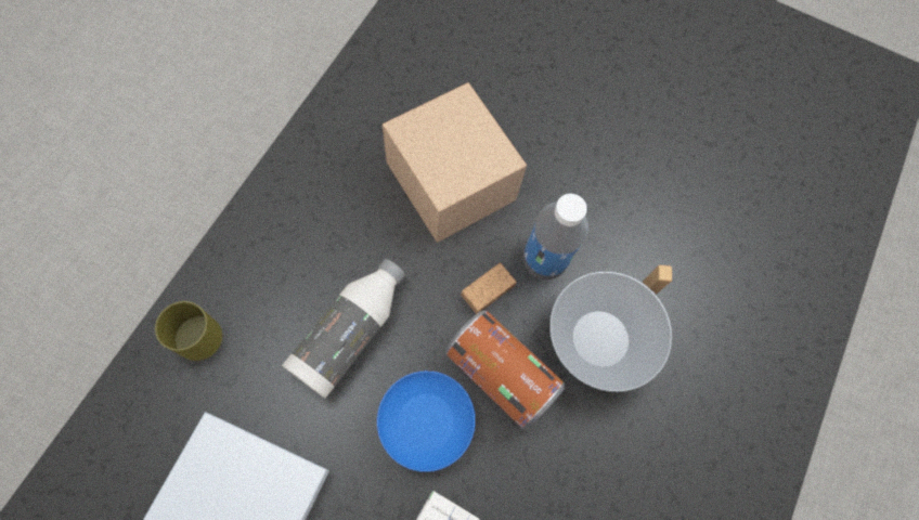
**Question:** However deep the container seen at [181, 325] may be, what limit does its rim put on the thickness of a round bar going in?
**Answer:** Around 0.051 m

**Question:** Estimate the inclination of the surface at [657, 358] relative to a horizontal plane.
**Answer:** Around 55 deg

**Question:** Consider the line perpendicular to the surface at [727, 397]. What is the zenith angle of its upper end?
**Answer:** Around 0 deg

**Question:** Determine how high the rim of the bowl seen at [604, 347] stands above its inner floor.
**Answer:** Around 0.044 m

